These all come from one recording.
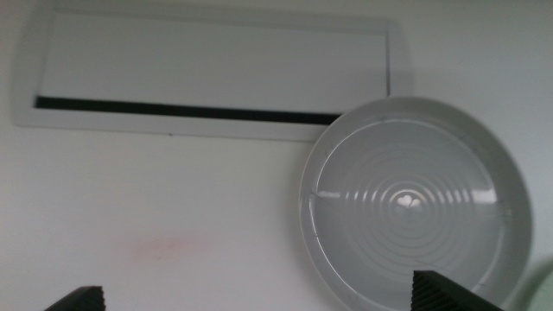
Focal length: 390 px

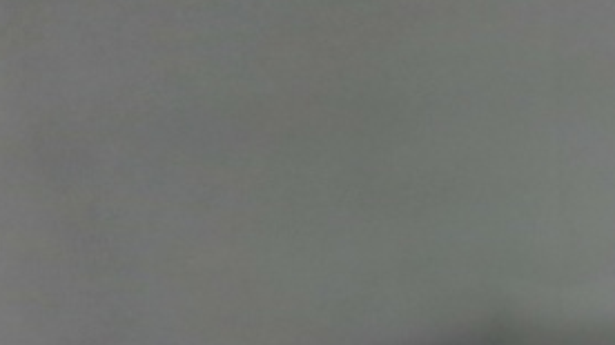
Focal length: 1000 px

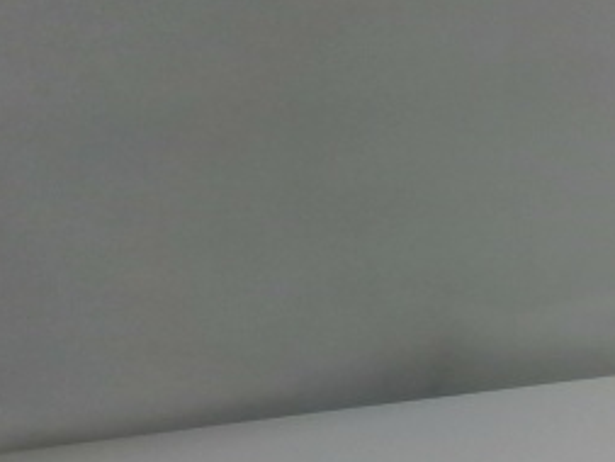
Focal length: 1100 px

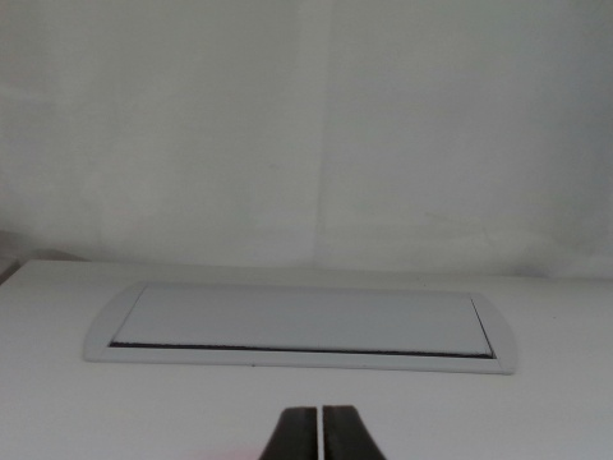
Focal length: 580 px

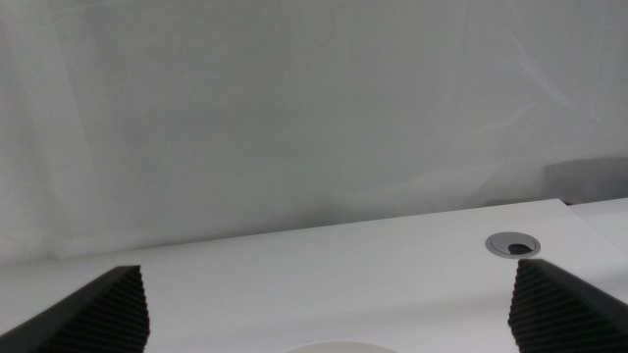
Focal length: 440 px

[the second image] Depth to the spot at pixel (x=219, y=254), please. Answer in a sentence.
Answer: The estimated depth of the spot at pixel (x=219, y=254) from the camera is 59.6 cm.
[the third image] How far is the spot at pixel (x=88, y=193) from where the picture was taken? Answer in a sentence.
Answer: The camera sees the spot at pixel (x=88, y=193) at a depth of 57.7 cm.
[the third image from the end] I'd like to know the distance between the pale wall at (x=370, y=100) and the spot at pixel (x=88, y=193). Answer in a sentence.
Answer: As the crow flies, the pale wall at (x=370, y=100) to the spot at pixel (x=88, y=193) is 15.2 cm.
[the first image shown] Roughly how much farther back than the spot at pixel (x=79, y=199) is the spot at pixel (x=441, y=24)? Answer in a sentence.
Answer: The spot at pixel (x=441, y=24) sits deeper in the scene than the spot at pixel (x=79, y=199), by 5.0 cm.
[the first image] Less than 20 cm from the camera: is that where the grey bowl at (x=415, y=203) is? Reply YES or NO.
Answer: NO
